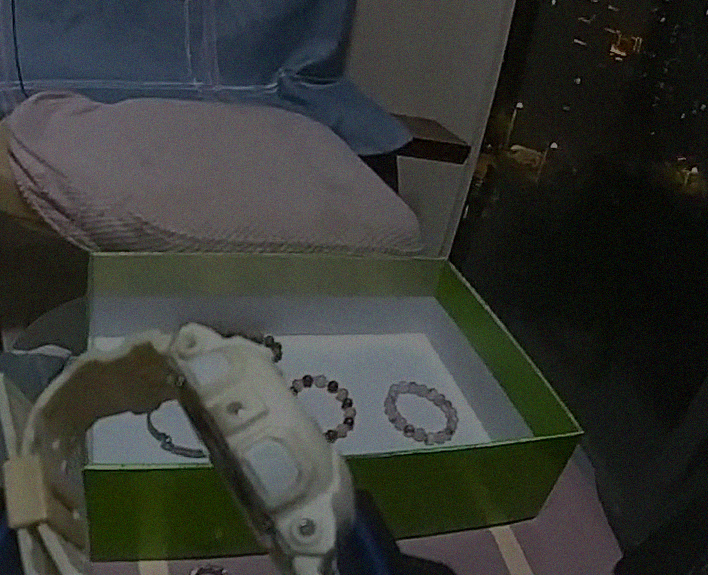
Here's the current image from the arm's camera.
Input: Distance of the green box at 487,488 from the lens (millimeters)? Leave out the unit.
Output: 353
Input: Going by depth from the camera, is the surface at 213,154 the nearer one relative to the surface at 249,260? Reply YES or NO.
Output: NO.
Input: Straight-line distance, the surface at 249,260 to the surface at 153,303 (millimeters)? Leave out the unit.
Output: 75
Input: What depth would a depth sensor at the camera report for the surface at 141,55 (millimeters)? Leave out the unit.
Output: 978
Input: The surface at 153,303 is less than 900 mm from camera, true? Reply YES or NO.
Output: YES.
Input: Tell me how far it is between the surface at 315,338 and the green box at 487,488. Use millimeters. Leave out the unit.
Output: 202
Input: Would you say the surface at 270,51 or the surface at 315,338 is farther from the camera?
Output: surface at 270,51
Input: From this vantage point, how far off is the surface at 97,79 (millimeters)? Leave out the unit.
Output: 936
